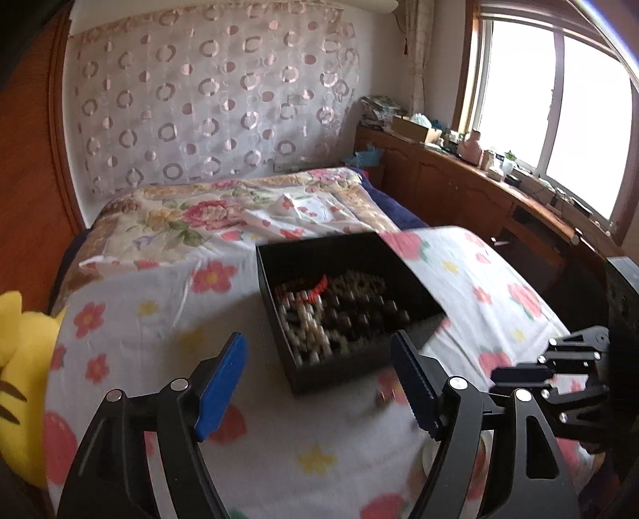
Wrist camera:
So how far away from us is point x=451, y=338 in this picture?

Estimated at 8.7in.

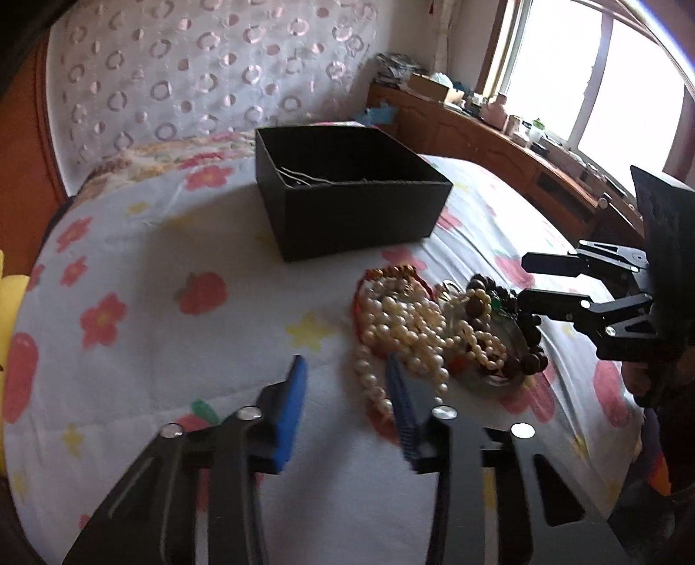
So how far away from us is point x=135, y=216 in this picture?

Estimated at 7.2in.

